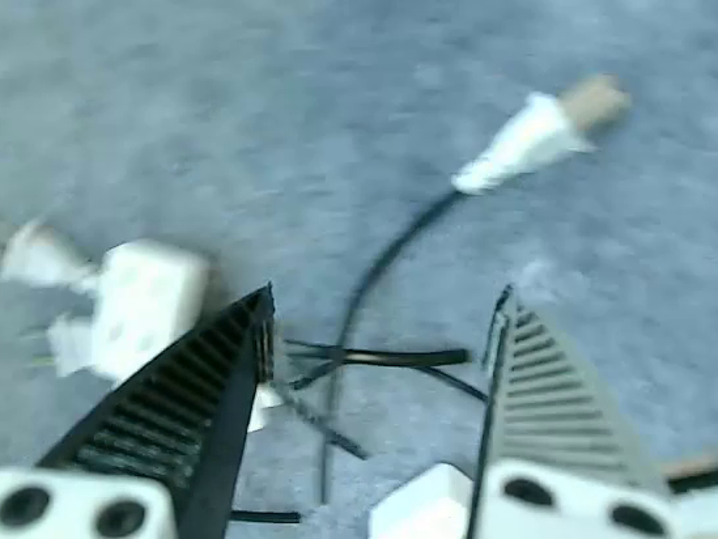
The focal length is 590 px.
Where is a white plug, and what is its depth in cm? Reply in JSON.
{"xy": [547, 130], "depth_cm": 18.6}
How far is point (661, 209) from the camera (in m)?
0.203
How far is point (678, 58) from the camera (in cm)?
18.2
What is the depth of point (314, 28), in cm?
18.6
